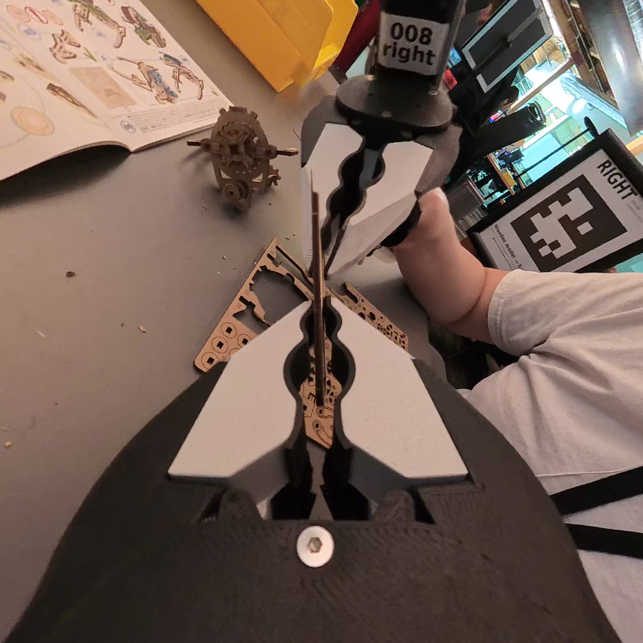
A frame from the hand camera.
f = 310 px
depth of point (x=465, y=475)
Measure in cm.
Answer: about 6.3cm
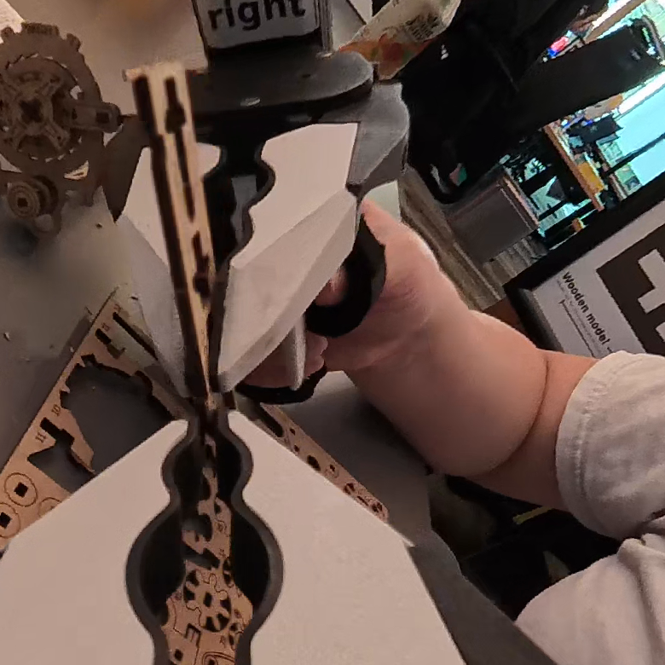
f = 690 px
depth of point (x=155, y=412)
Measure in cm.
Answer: about 25.6cm
